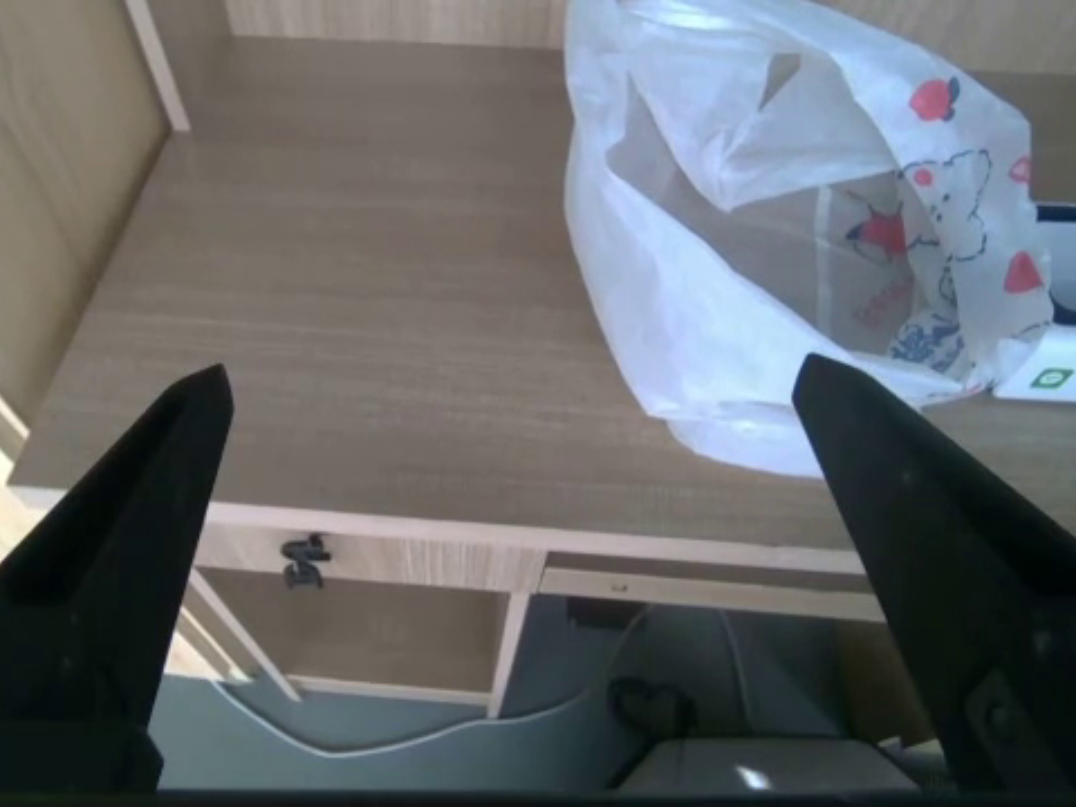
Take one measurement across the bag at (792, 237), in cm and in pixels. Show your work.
Actual span ≈ 26.1 cm
Endpoints: (572, 237), (1039, 237)
Apparent span = 1039 − 572 = 467 px
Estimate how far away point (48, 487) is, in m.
0.421
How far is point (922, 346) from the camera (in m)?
0.433
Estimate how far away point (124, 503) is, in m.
0.095
